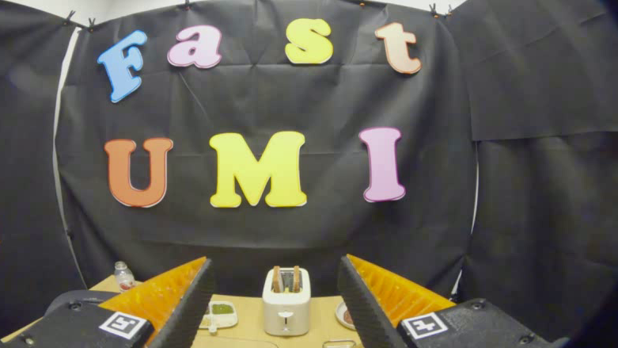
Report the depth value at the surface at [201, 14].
It's 86.6 centimetres away.
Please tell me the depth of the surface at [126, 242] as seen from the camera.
I'd estimate 79.5 centimetres.
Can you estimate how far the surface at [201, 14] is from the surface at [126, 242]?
I'd say 117.7 centimetres.
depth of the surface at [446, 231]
Roughly 95.0 centimetres.
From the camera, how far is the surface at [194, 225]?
I'd estimate 86.7 centimetres.
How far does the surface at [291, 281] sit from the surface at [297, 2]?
Roughly 125.8 centimetres.
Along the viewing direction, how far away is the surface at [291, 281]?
Somewhere near 66.6 centimetres.
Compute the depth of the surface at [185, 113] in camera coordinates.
It's roughly 86.8 centimetres from the lens.
